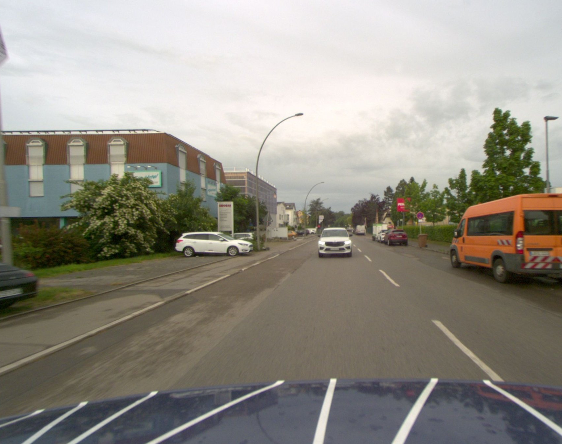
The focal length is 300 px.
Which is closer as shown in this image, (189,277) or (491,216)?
(491,216)

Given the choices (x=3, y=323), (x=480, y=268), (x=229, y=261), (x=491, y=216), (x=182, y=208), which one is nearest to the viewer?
(x=3, y=323)

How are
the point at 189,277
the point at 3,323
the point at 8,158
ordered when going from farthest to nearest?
the point at 8,158, the point at 189,277, the point at 3,323

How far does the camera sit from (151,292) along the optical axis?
8954 millimetres

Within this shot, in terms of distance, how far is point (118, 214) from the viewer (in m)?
18.2

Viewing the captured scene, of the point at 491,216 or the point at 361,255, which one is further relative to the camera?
the point at 361,255

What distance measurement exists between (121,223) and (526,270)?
18520mm

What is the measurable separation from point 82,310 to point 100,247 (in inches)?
525

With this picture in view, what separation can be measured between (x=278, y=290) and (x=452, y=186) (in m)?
20.7

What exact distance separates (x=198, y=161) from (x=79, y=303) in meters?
30.4

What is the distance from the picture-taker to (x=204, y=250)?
1874 centimetres

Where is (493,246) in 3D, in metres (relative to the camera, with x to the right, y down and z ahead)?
(6.36, 0.74, 7.91)

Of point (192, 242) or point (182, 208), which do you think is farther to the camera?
point (182, 208)

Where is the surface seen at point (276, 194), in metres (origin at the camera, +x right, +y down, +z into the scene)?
(-0.32, -7.09, 78.77)

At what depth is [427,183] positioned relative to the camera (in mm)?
35176

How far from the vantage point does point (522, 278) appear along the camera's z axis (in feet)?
21.8

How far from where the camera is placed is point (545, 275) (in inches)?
258

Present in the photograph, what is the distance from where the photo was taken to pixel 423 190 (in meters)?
35.4

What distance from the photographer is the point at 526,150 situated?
48.9ft

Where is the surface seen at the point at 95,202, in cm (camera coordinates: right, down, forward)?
(-984, -102, 1852)

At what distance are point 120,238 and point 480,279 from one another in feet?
63.0

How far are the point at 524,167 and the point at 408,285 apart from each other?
1234 centimetres

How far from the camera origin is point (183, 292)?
8.89 m
